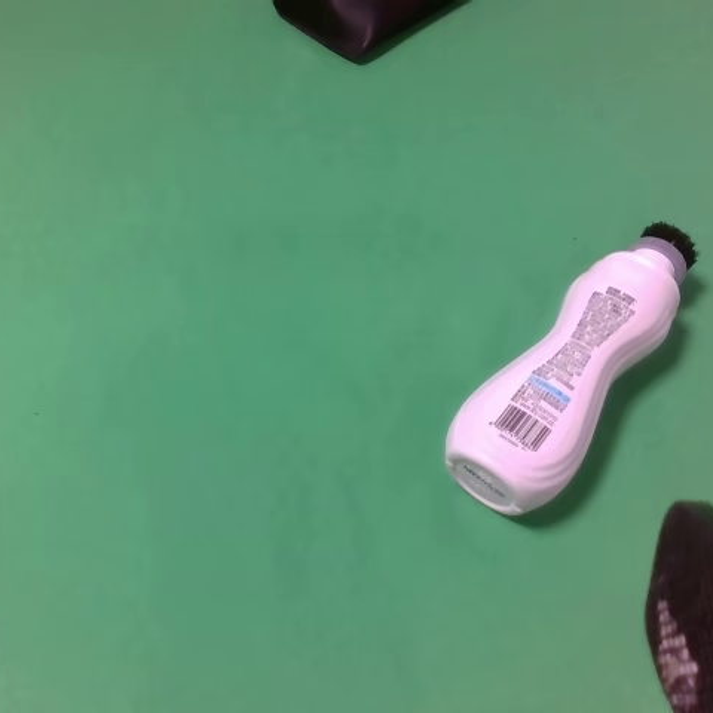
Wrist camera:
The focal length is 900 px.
Approach-axis distance from fingertips to the bottle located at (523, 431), please. -> 19.8 cm.
Can you see if the bottle is left of the fingertips? Yes or no? -> No.
